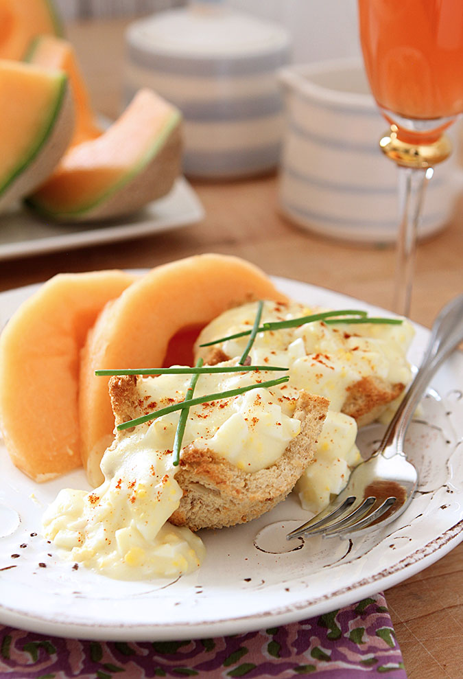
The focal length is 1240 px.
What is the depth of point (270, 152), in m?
0.82
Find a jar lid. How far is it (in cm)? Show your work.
Location: (207, 33)
Endpoints: (127, 31), (288, 36)
Apparent span = sqrt((288 - 127)**2 + (36 - 31)**2) = 161 px
Real span ~ 10.3 cm
Distance from the camera = focal length * real span / apparent span = 1240 * 10.3 / 161 = 79.3 cm
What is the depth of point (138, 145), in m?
0.68
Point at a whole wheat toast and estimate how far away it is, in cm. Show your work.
Location: (218, 474)
Endpoints: (113, 443), (298, 476)
Apparent span = sqrt((298 - 113)**2 + (476 - 443)**2) = 188 px
Real span ~ 6.5 cm
Distance from the camera = focal length * real span / apparent span = 1240 * 6.5 / 188 = 42.9 cm
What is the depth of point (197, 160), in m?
0.80
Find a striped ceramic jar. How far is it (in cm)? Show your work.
Location: (215, 84)
Endpoints: (167, 13), (270, 169)
Apparent span = sqrt((270 - 167)**2 + (169 - 13)**2) = 187 px
Real span ~ 11.9 cm
Distance from the camera = focal length * real span / apparent span = 1240 * 11.9 / 187 = 78.9 cm
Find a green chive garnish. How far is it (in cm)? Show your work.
Location: (192, 369)
Endpoints: (95, 372), (287, 368)
Apparent span = sqrt((287 - 95)**2 + (372 - 368)**2) = 192 px
Real span ~ 7.0 cm
Distance from the camera = focal length * real span / apparent span = 1240 * 7.0 / 192 = 45.2 cm
